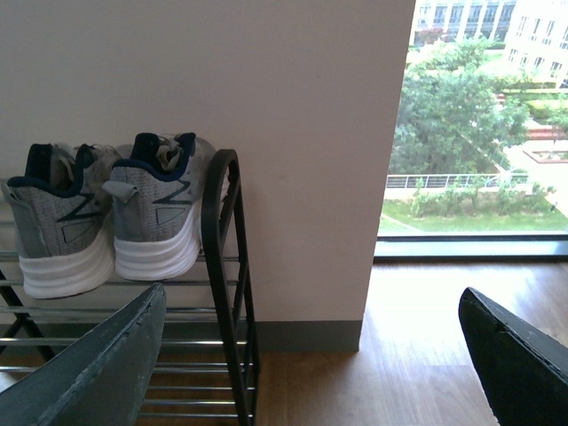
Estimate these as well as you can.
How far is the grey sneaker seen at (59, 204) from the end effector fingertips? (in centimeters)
30.3cm.

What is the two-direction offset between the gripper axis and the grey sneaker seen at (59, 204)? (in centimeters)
Left 21.1cm; down 7.9cm.

